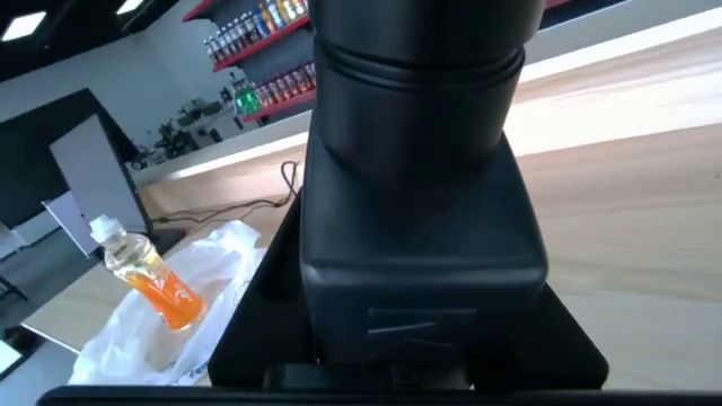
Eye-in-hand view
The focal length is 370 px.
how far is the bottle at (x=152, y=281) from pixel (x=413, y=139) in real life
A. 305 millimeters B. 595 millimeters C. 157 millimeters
B.
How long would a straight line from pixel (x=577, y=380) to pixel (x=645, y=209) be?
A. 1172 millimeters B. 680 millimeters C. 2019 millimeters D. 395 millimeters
D.
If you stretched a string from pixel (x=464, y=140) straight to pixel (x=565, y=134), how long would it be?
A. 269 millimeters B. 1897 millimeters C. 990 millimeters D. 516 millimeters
D.
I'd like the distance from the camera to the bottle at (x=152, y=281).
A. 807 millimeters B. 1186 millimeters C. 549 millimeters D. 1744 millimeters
C.
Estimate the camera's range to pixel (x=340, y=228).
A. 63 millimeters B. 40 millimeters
A.
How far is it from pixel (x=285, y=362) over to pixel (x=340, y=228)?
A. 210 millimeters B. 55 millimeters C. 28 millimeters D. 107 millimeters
C.
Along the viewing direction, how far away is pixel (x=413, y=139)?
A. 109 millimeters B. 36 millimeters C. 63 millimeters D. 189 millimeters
C.
